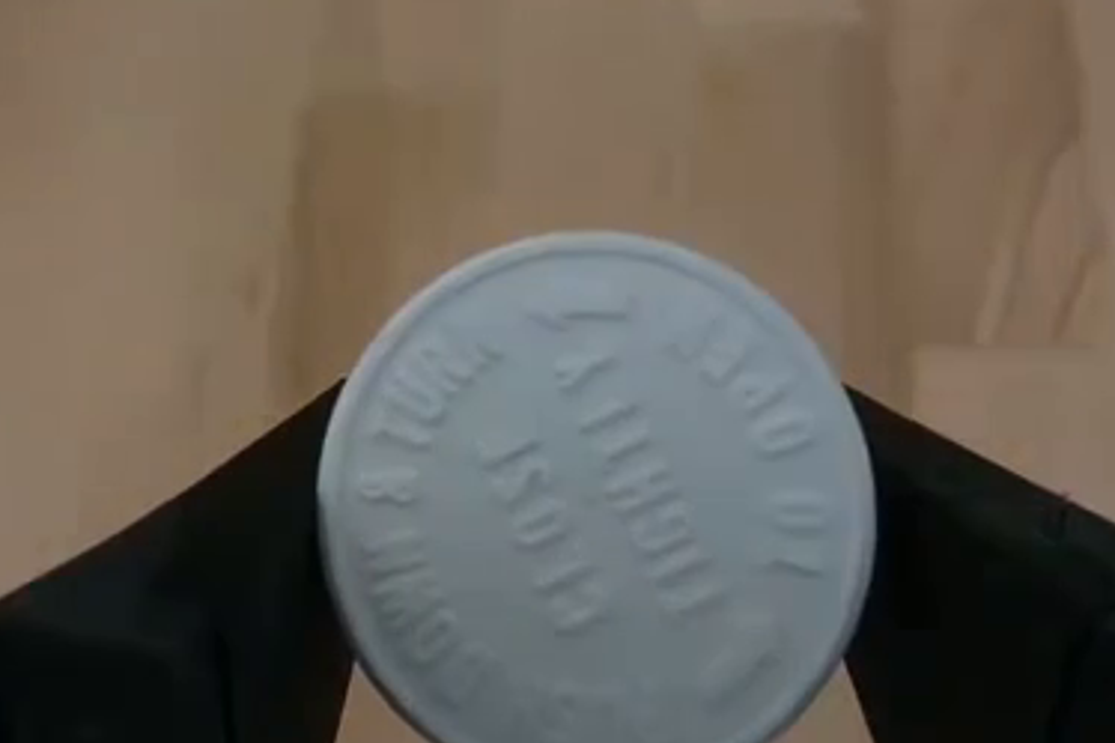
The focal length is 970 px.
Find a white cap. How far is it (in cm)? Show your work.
Location: (603, 526)
Edge pixels: (323, 513), (872, 513)
Span in the image = 872 − 323 = 549 px
Real span ≈ 4.2 cm
Depth = focal length × real span / span in the image = 970 × 4.2 / 549 = 7.4 cm
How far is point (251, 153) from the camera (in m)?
0.226
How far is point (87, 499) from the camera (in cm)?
20.6
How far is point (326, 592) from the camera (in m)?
0.079
